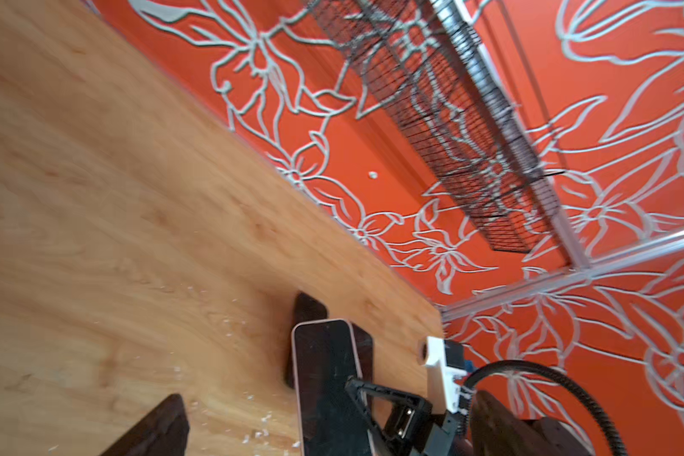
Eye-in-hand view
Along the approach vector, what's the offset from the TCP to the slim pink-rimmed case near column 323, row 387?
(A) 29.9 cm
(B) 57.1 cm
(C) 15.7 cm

(C) 15.7 cm

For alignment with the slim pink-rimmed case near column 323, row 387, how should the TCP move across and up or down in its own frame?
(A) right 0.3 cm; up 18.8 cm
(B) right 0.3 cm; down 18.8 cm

(B) right 0.3 cm; down 18.8 cm

